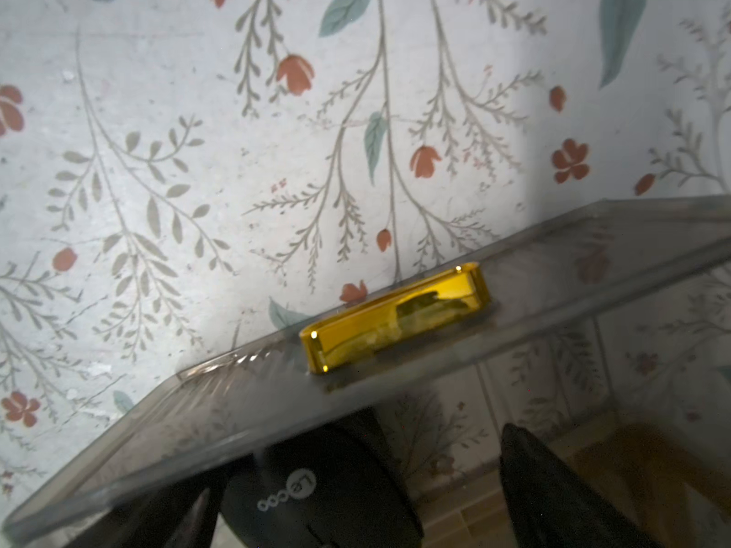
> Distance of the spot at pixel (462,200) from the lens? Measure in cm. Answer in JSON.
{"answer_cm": 12.1}
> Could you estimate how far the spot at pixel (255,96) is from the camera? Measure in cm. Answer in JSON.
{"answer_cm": 10.3}
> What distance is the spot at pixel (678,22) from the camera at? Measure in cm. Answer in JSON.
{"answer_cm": 11.3}
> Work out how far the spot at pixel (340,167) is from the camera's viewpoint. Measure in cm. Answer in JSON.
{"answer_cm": 11.2}
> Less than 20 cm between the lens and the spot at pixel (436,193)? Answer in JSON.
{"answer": true}
